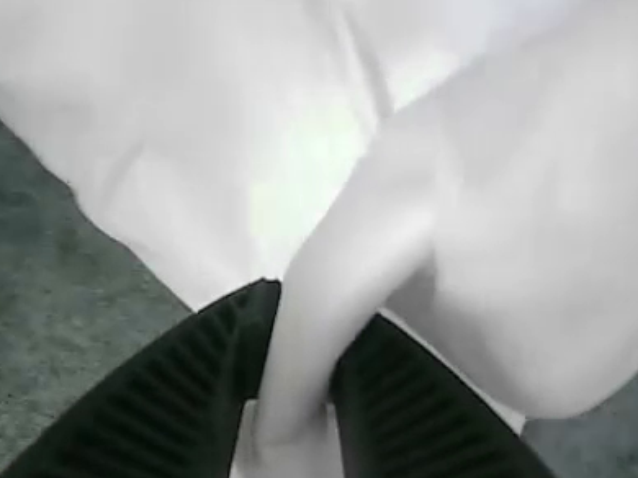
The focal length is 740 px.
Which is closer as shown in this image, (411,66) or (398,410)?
(398,410)

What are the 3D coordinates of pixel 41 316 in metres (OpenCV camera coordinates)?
(-0.073, 0.020, 0.199)

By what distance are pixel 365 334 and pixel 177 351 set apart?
3.1 cm

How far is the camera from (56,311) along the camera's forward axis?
19.8 centimetres

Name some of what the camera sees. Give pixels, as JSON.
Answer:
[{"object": "white shirt", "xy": [182, 36]}]

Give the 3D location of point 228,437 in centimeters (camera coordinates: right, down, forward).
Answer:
(-1.2, 2.7, 10.3)

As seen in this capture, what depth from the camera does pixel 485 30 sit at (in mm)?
154

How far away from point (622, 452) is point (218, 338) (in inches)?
5.85

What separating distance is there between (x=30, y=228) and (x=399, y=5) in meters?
0.107

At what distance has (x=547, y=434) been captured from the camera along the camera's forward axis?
211 millimetres

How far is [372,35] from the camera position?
0.500 feet

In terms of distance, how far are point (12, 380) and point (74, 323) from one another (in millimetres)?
25

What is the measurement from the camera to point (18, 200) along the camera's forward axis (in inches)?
7.31

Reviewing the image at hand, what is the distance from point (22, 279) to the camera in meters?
0.194

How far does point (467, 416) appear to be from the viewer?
99 millimetres

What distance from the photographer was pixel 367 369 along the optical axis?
111 millimetres
